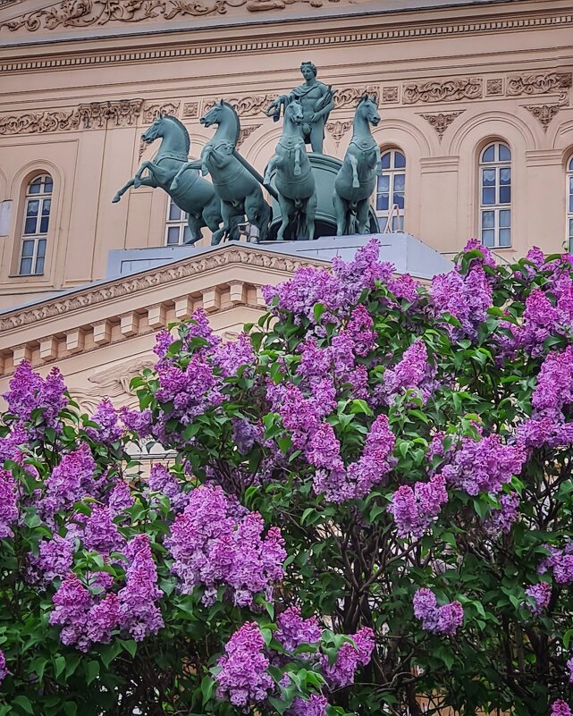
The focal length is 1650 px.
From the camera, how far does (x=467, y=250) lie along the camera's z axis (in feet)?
43.7

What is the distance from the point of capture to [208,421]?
11.7 metres

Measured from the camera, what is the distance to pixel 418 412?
11.1 metres

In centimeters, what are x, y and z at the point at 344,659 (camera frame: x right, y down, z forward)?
(35, 181, 989)

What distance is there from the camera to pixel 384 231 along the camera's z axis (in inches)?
1294

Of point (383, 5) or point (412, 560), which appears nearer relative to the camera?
point (412, 560)

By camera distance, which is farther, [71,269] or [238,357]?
[71,269]

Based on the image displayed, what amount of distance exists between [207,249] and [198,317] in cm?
1456

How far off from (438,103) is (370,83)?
5.32ft

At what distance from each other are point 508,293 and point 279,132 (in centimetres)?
2385

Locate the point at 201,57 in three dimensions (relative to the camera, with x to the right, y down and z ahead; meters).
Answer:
(-1.94, -6.87, 37.62)

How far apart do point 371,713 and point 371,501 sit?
159 cm

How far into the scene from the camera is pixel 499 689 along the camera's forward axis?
11898 mm

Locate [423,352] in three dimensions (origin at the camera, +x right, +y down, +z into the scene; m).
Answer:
(0.96, -0.04, 11.55)

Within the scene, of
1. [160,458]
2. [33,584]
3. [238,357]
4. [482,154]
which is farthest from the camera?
[482,154]

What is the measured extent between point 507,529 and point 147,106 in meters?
28.1

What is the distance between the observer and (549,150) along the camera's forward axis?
35031mm

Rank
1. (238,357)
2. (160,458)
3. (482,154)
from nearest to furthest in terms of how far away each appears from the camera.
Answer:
(238,357), (160,458), (482,154)

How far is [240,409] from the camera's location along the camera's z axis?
1205 cm

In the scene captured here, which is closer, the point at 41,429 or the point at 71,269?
the point at 41,429

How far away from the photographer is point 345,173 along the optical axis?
28266 mm

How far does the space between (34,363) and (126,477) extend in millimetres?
14284

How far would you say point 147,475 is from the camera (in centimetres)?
2394
